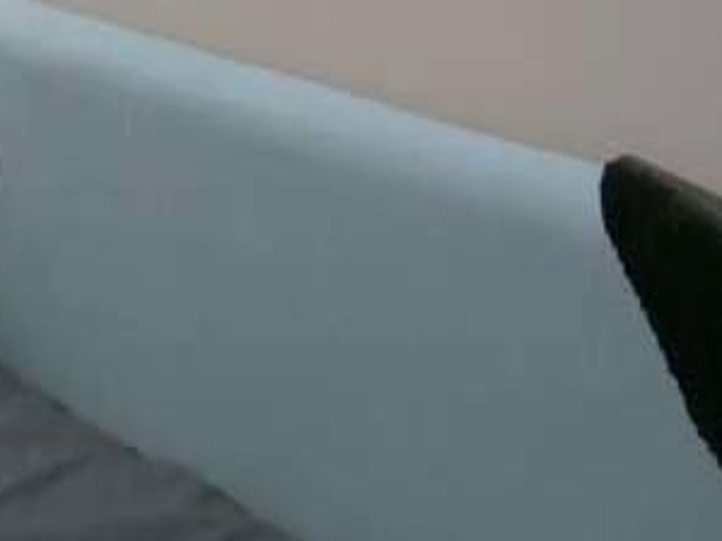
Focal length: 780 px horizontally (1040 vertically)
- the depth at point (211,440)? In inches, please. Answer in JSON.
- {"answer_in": 36.7}
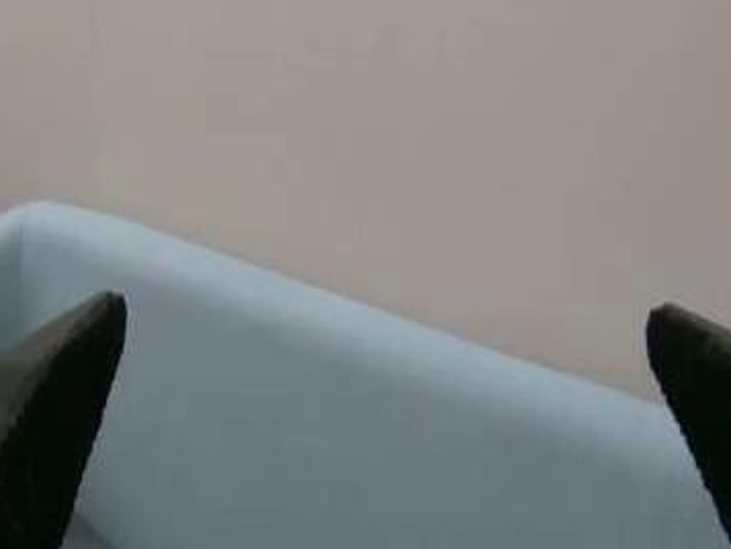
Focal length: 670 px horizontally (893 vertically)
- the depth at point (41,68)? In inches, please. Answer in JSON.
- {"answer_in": 46.1}
